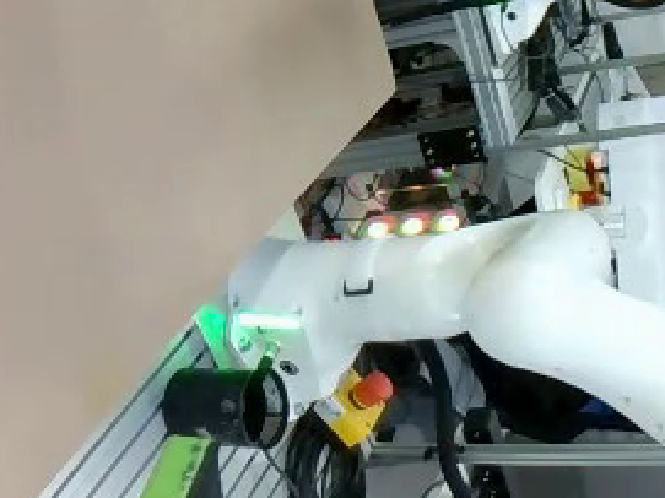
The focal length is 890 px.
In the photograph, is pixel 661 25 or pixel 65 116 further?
pixel 661 25

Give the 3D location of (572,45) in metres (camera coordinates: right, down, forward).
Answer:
(0.617, -0.528, 2.199)

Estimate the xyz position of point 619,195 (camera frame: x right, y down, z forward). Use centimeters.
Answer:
(62.7, -11.9, 187.5)

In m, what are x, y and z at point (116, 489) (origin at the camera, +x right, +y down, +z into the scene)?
(-0.204, 0.223, 0.796)

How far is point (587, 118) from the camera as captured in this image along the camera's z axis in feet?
7.026

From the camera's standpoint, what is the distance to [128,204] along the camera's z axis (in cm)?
64.3

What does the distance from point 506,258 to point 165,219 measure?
321 mm

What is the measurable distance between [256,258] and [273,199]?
0.534ft

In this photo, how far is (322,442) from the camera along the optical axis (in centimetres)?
108.5

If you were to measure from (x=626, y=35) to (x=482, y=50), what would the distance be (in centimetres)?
132.2

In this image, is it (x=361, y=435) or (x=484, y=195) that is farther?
(x=484, y=195)

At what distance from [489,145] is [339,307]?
106.3 cm

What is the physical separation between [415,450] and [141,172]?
2.359 feet

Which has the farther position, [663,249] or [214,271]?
[663,249]

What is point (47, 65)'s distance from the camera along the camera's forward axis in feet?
1.903

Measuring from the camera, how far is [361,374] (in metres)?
1.077

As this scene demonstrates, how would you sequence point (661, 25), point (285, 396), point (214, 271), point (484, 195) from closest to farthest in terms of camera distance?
point (214, 271), point (285, 396), point (484, 195), point (661, 25)

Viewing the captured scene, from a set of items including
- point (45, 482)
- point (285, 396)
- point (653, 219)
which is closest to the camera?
point (45, 482)

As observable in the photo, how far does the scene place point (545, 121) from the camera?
2054 mm

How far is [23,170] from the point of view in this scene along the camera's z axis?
557 millimetres

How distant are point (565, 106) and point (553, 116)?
42 mm

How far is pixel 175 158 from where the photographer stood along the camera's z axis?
0.692 metres

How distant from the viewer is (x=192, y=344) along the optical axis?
91.2 cm
